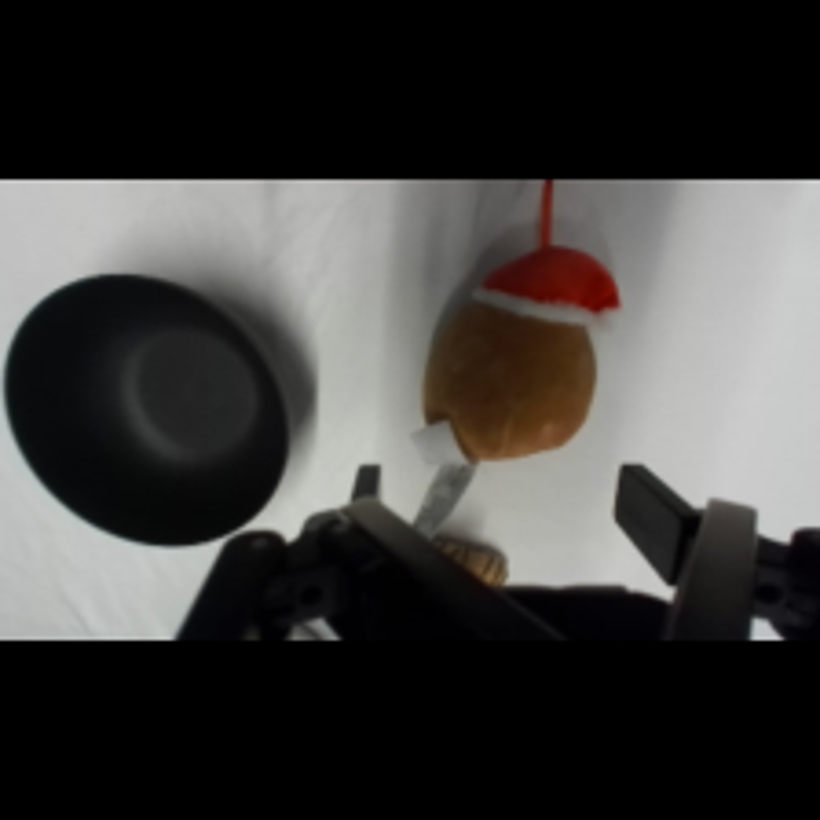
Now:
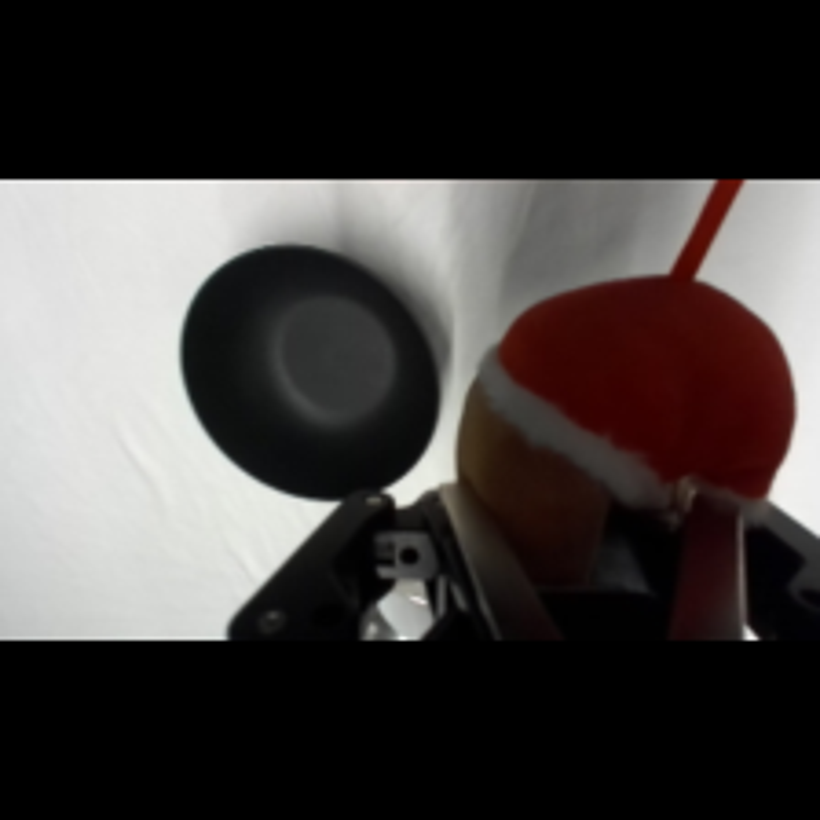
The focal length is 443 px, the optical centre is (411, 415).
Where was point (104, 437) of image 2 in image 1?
out of view
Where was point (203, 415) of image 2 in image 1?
[27, 447]
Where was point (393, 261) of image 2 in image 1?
[260, 301]
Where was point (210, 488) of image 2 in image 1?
[45, 528]
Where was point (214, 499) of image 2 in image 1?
[49, 541]
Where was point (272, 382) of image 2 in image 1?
[123, 414]
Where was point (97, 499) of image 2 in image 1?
out of view
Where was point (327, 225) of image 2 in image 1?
[192, 259]
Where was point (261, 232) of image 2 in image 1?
[120, 257]
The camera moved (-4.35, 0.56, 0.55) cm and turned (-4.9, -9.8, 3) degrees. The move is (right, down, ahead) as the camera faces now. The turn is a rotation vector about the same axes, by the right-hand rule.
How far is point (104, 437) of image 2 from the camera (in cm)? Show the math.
In image 1: out of view, so can't triangulate
Estimated depth: about 41.4 cm
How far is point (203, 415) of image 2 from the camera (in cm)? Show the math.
In image 1: (27, 447)
Lens distortion: small
Without the rotation = (27, 447) rotated by (4.9, 9.8, -3) degrees = (146, 423)
Parallax in x = 146 - 203 = -57 px
Pixels from centre = 146 - 411 = -265 px
Depth = (focal length * move right - pixels from centre * move ahead) / parallax = (443 * (-4.35) - (-265) * 0.55) / (-57) = (-1927.05 - (-145.75)) / (-57) = -1781.3 / (-57) = 31.3 cm
